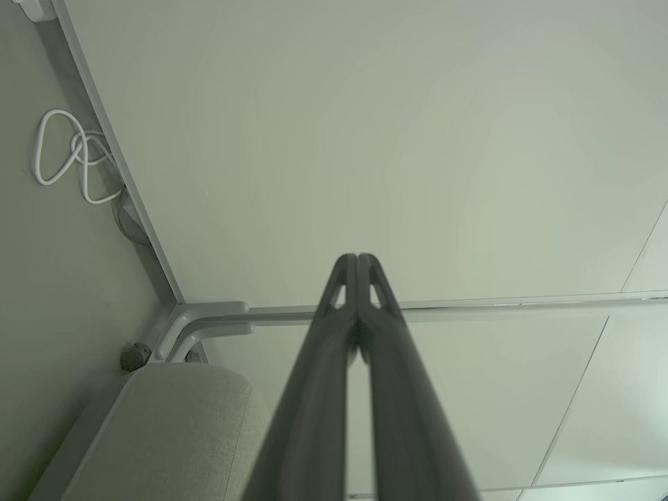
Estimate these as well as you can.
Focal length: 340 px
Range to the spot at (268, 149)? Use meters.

Approximately 0.682 meters

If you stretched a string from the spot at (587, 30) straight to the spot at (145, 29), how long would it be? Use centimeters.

Approximately 75.2 centimeters

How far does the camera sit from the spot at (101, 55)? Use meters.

Approximately 0.600 meters

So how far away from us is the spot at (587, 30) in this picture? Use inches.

Approximately 20.3 inches

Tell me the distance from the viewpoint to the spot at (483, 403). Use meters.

Approximately 1.111 meters

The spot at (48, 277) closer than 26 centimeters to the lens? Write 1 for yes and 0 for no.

0

